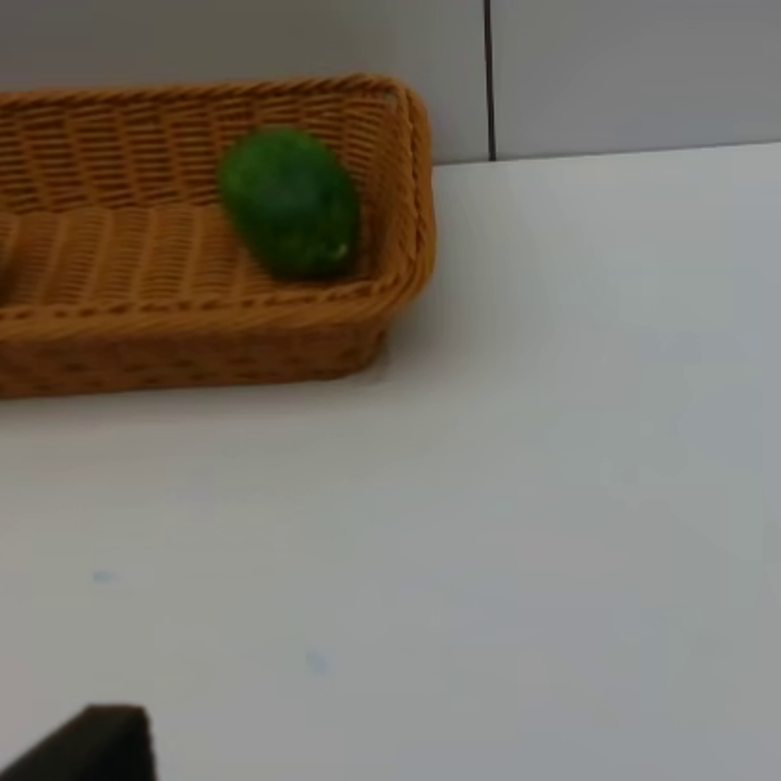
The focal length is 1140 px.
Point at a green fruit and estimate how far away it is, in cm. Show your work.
Pixel: (293, 200)
Edge pixels: (289, 128), (289, 278)
Size in pixels = 278 - 128 = 150 px
Real size ≈ 7.4 cm
Distance from the camera = focal length × real size / size in pixels = 1140 × 7.4 / 150 = 56.2 cm
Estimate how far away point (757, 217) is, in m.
0.64
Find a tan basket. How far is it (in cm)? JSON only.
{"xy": [160, 350], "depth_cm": 51.4}
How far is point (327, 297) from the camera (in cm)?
50.6
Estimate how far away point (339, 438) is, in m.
0.52
